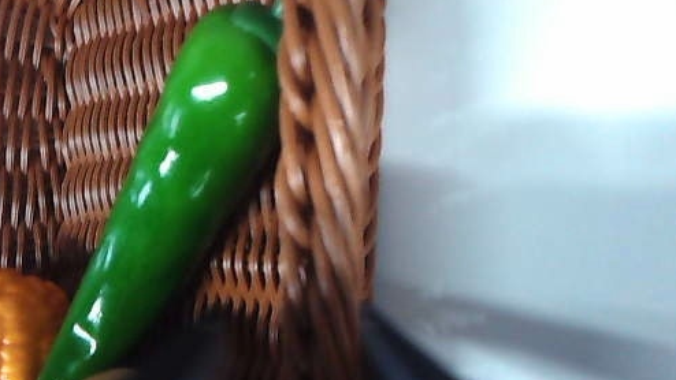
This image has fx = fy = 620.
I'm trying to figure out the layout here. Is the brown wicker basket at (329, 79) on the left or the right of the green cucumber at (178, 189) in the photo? right
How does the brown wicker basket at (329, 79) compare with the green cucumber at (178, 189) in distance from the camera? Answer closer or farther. closer
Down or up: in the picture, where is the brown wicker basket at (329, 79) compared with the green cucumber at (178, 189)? up
